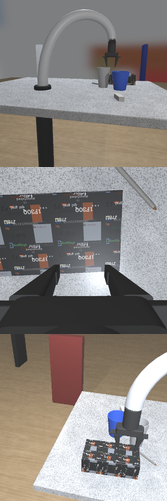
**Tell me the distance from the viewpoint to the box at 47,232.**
Approximately 195 millimetres

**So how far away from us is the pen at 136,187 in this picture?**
Approximately 231 millimetres

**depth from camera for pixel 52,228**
Approximately 193 millimetres

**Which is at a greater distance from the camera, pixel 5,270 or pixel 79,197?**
Pixel 5,270

